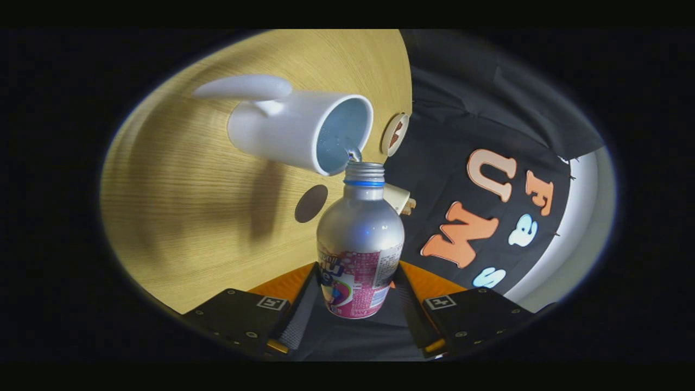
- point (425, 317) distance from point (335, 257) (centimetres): 7.3
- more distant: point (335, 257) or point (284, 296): point (335, 257)
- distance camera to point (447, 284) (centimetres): 9.1
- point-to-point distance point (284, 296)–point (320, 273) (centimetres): 5.0
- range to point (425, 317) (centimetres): 6.1
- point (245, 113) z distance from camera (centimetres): 9.4
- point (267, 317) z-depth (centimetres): 5.4
